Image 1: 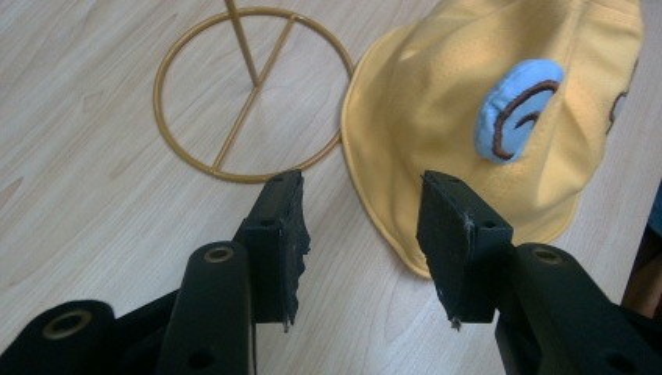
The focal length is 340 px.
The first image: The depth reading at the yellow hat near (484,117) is 0.13 m.
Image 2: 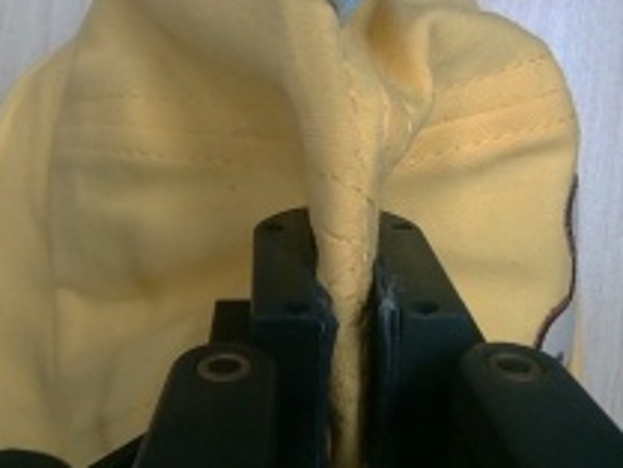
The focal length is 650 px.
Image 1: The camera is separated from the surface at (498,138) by 0.14 m.
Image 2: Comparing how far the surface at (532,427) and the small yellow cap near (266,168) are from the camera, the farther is the small yellow cap near (266,168).
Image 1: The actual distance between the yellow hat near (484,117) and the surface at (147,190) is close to 0.22 m.
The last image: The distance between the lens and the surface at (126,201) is 0.15 m.
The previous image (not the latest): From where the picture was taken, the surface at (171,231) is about 0.23 m away.
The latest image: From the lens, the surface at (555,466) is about 0.06 m away.
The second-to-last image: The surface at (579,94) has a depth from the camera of 0.17 m.
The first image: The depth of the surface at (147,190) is 0.24 m.
